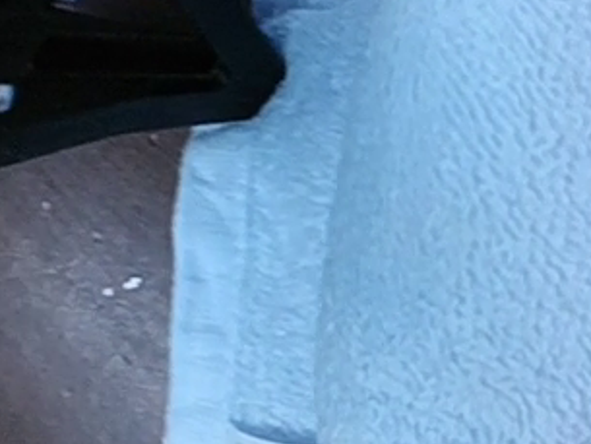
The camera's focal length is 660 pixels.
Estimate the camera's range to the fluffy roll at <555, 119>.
7.1cm
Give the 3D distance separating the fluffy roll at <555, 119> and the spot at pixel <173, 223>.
10.7cm
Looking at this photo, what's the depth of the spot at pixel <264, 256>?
13.6cm
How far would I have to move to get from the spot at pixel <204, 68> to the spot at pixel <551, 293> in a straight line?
8.8cm
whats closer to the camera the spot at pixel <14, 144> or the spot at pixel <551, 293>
The spot at pixel <551, 293>
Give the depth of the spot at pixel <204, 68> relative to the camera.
13.3cm
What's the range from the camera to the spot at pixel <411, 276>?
7.8cm
